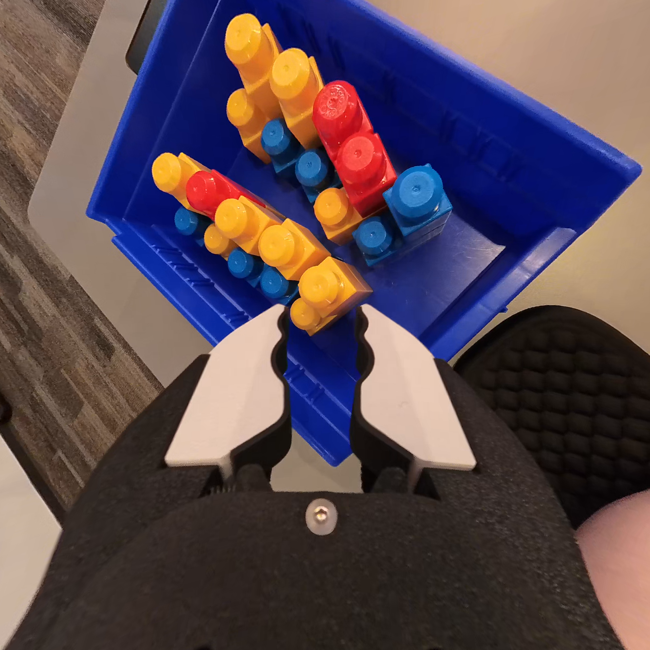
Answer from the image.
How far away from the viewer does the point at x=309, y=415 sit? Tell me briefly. The distance between the lens and the point at x=309, y=415 is 0.197 m.
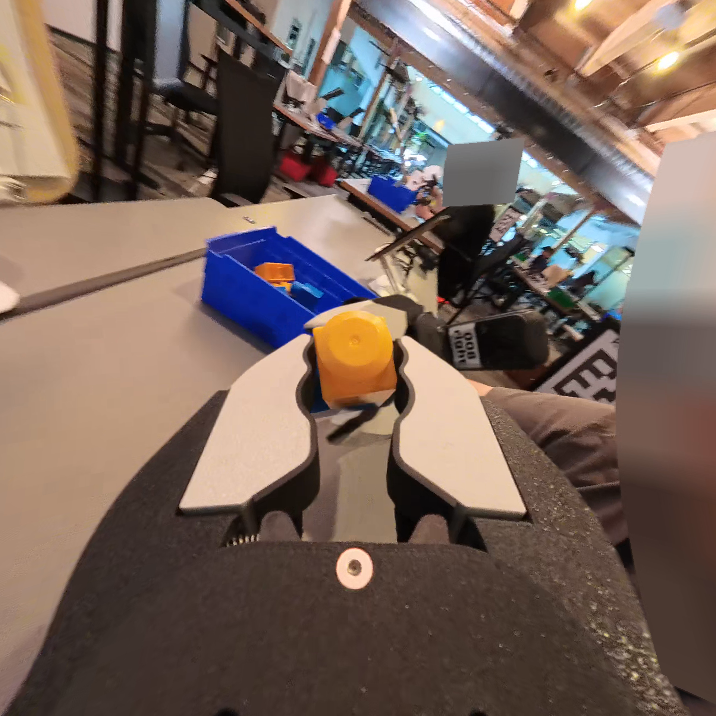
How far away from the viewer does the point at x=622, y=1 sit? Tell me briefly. The distance between the lens and the point at x=622, y=1 is 3.384 m.
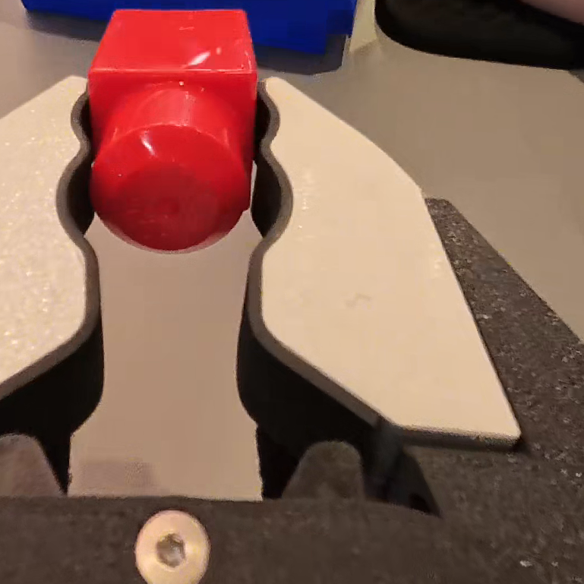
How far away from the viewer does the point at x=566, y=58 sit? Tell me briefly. The distance between the lens and the point at x=566, y=58 is 0.467 m.
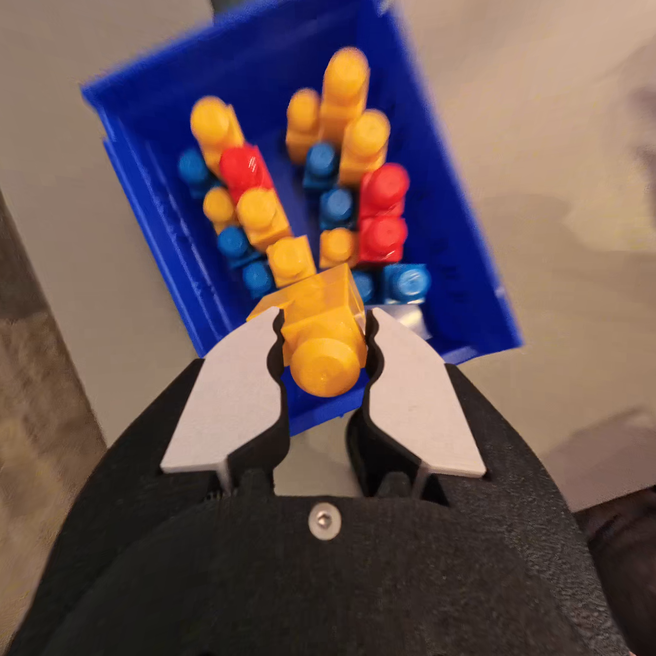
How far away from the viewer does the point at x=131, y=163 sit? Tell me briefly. The distance between the lens and the point at x=131, y=163 is 0.201 m.
